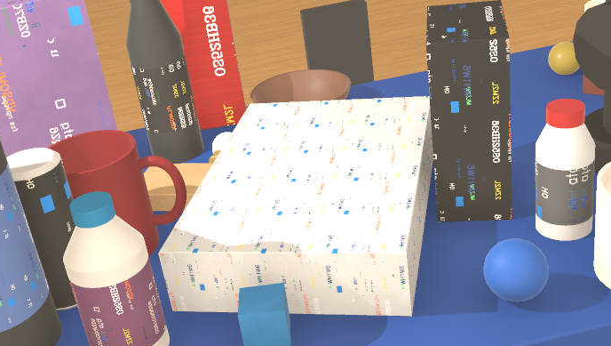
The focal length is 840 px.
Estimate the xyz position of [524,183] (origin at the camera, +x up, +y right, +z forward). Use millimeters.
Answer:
(-10, 210, 807)

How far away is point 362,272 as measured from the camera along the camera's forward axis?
0.64 m

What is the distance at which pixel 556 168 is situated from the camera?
686 mm

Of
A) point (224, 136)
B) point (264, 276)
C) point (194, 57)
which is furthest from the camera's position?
point (194, 57)

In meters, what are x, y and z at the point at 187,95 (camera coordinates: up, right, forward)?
(0.085, -0.130, 0.926)

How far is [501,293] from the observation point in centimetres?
63.5

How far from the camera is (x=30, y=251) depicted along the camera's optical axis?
2.112 ft

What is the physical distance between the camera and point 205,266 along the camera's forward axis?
26.21 inches

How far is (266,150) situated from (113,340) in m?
0.26

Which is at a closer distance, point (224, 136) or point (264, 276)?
point (264, 276)

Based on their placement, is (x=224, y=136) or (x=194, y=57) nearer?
(x=224, y=136)

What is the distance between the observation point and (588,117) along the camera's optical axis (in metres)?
0.84

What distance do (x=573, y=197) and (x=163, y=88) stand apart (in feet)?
1.45

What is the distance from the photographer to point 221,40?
38.28 inches

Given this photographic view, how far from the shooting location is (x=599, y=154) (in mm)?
790

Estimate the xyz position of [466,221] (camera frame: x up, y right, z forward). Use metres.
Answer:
(-0.043, 0.146, 0.761)

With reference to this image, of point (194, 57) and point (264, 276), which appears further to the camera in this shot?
point (194, 57)

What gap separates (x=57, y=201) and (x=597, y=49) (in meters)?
0.49

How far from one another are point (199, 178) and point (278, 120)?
3.98 inches

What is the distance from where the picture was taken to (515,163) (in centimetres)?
84.6

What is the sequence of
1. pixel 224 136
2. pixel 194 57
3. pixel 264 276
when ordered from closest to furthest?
1. pixel 264 276
2. pixel 224 136
3. pixel 194 57

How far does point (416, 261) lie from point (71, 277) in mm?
273
